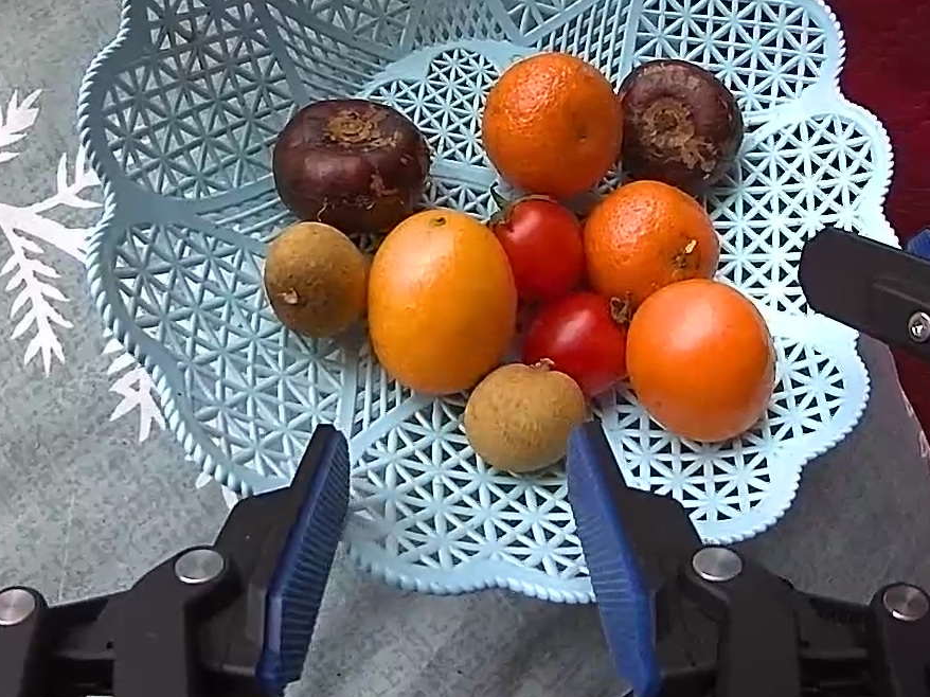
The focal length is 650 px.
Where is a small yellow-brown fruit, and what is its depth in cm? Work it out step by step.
Location: (314, 270)
Endpoints: (311, 335), (319, 222)
Size in pixels = sqrt((319 - 311)**2 + (335 - 222)**2) = 113 px
Actual size ~ 2.7 cm
Distance = focal length * actual size / size in pixels = 650 * 2.7 / 113 = 15.5 cm
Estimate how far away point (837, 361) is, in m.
0.153
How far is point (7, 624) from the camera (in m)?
0.057
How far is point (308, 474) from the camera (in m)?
0.099
